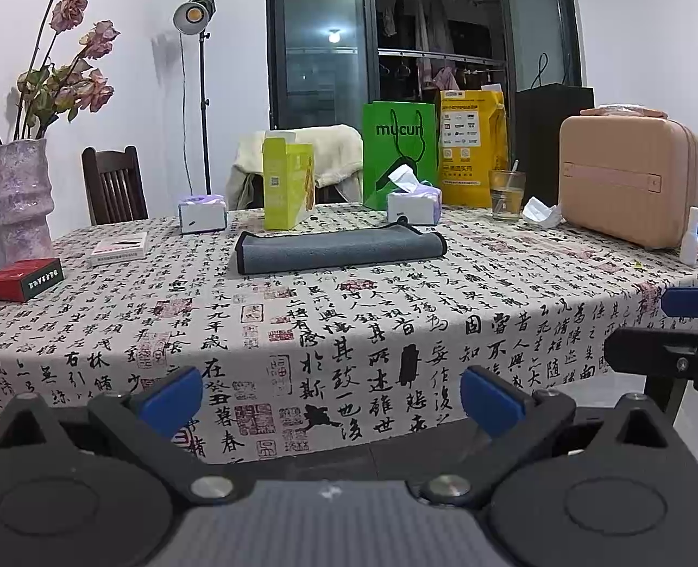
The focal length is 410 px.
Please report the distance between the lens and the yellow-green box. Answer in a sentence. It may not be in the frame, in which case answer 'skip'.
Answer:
As far as I can tell, the yellow-green box is 761 millimetres from the camera.
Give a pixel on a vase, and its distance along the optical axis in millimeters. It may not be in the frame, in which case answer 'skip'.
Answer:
column 18, row 201, 535 millimetres
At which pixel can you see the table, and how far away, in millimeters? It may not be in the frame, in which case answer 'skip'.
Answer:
column 389, row 320, 382 millimetres
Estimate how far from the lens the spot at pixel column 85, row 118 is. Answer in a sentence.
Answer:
The estimated depth of the spot at pixel column 85, row 118 from the camera is 993 millimetres.
